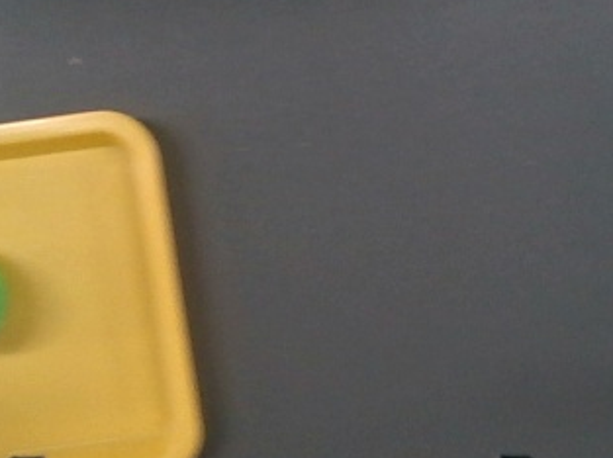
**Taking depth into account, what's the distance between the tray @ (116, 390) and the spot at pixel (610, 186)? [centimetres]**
Approx. 39.3 centimeters

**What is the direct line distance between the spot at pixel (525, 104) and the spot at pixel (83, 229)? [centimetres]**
Approx. 33.2 centimeters

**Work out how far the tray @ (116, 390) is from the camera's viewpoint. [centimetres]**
Approx. 56.0 centimeters

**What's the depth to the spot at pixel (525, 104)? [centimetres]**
Approx. 54.7 centimeters

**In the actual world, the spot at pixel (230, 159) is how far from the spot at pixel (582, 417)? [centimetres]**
Approx. 32.9 centimeters

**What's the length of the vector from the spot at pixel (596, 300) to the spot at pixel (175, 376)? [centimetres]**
Approx. 31.5 centimeters

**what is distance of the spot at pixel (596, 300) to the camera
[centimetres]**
Approx. 56.6 centimeters

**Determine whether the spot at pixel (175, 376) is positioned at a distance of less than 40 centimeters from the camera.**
No

